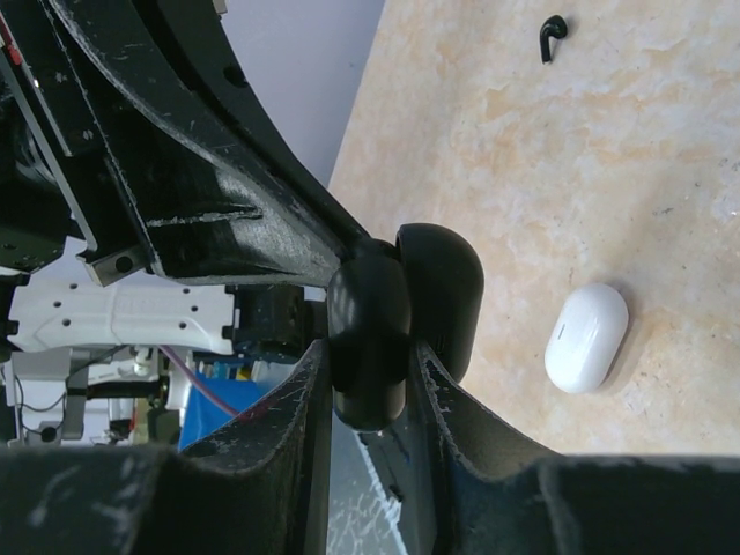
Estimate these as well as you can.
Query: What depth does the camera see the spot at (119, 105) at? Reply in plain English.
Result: That's 16.3 cm.
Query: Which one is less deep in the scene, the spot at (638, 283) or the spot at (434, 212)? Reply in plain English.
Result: The closer one is the spot at (638, 283).
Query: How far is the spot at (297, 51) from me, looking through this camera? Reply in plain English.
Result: It's roughly 70.1 cm from the lens.
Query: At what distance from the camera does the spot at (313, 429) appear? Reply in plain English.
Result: Maybe 9.2 cm.
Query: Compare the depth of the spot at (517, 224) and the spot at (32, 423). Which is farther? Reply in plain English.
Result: The farther one is the spot at (32, 423).
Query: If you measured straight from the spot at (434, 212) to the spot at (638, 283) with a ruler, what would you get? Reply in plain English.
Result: roughly 23.3 cm
